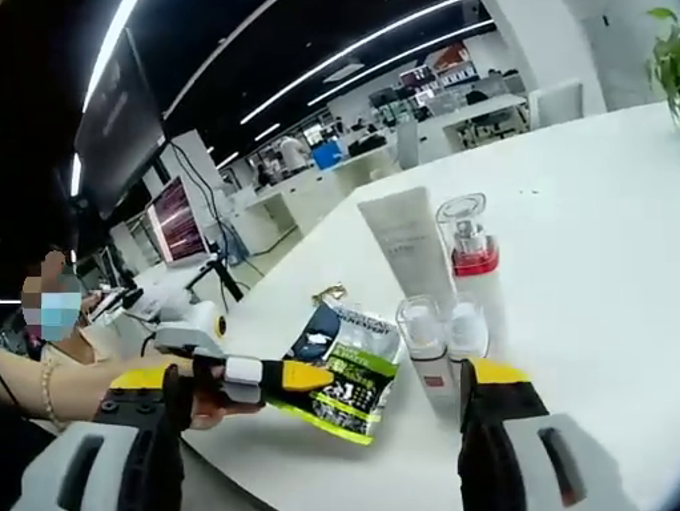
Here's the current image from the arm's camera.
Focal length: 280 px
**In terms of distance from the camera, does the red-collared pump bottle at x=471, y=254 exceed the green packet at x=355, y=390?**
No

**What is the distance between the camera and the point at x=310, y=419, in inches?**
8.8 in

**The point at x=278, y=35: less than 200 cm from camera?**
No

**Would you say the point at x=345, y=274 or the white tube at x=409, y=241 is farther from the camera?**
The point at x=345, y=274

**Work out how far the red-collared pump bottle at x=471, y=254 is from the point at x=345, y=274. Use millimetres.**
398 mm

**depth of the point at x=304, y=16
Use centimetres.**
264.5 cm

